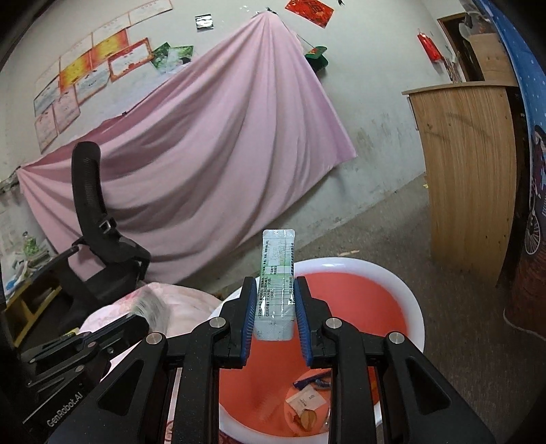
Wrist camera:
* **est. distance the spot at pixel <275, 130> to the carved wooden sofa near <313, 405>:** No carved wooden sofa in view
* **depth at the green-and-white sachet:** 0.128 m
